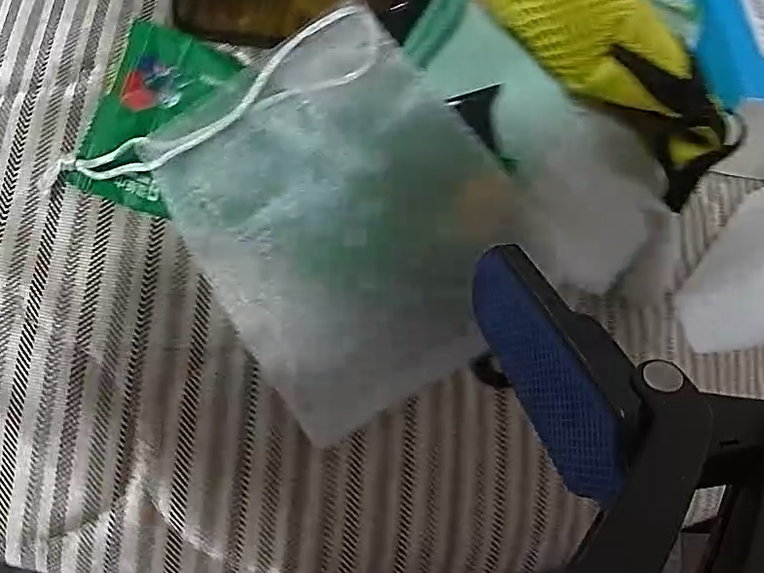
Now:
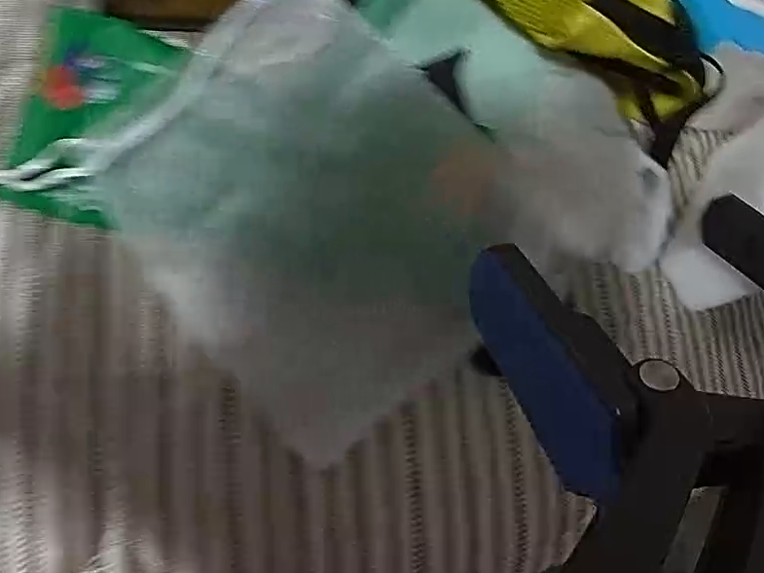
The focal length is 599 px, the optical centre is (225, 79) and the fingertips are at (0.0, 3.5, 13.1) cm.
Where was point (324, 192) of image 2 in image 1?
[356, 204]
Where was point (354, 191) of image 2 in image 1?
[383, 206]
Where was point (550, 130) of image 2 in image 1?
[569, 167]
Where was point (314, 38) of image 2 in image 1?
[358, 68]
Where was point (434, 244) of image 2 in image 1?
[451, 261]
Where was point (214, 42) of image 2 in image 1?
[270, 64]
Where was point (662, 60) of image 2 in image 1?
[677, 113]
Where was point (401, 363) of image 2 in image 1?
[410, 361]
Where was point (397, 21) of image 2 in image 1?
[436, 58]
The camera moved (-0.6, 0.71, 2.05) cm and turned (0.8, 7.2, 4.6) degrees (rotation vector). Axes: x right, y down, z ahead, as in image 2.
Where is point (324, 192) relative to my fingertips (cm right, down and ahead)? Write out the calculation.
In image 1: (356, 204)
Lens distortion: small
Without the rotation = (356, 204) rotated by (-0.8, -7.2, -4.6) degrees = (289, 202)
Shift in x = 289 - 324 = -35 px
Pixels from centre = 289 - 225 = 64 px
Depth = (focal length × move right - pixels from centre × move ahead) / shift = (599 × (-0.6) - 64 × 2.05) / (-35) = (-359.4 - 131.2) / (-35) = -490.6 / (-35) = 14.0 cm
Right of the camera = (x - centre x) × depth / focal length = (324 - 225) × 14.0 / 599 = 2.3 cm
Down from the camera = (y - centre y) × depth / focal length = (192 - 79) × 14.0 / 599 = 2.6 cm
From the fingertips = (right, down, depth) - fingertips = (2.3, 2.6, 14.0) - (0.0, 3.5, 13.1) = (2.3, -0.9, 0.9) cm
Would closing now pinch that exact spot? maybe
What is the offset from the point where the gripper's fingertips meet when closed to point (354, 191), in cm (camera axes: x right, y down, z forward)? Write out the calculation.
In image 1: (383, 206)
Lens distortion: small
Without the rotation = (383, 206) rotated by (-0.8, -7.2, -4.6) degrees = (315, 202)
Shift in x = 315 - 354 = -39 px
Pixels from centre = 315 - 225 = 90 px
Depth = (focal length × move right - pixels from centre × move ahead) / shift = (599 × (-0.6) - 90 × 2.05) / (-39) = (-359.4 - 184.5) / (-39) = -543.9 / (-39) = 13.9 cm
Right of the camera = (x - centre x) × depth / focal length = (354 - 225) × 13.9 / 599 = 3.0 cm
Down from the camera = (y - centre y) × depth / focal length = (191 - 79) × 13.9 / 599 = 2.6 cm
From the fingertips = (right, down, depth) - fingertips = (3.0, 2.6, 13.9) - (0.0, 3.5, 13.1) = (3.0, -0.9, 0.8) cm
Would closing now pinch that exact spot? maybe
